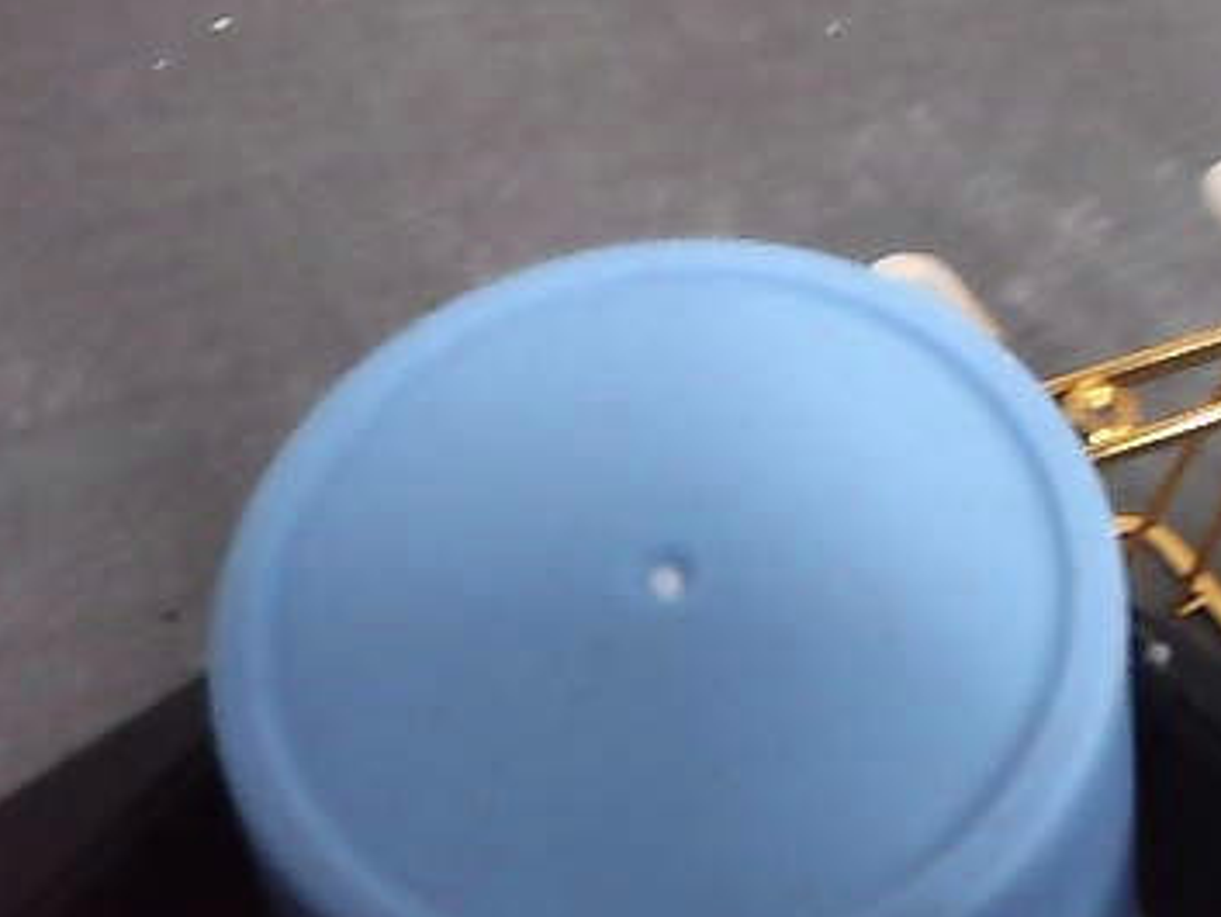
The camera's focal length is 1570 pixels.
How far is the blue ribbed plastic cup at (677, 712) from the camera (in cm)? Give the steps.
Real span ≈ 5.2 cm
Opposite edges: (216, 722), (1126, 704)
Span in pixels = √((1126 - 216)² + (722 - 704)²) = 910 px
Distance from the camera = focal length · real span / span in pixels = 1570 · 5.2 / 910 = 9.0 cm
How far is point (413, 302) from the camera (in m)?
0.473
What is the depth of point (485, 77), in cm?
54.6
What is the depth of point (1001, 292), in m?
0.496
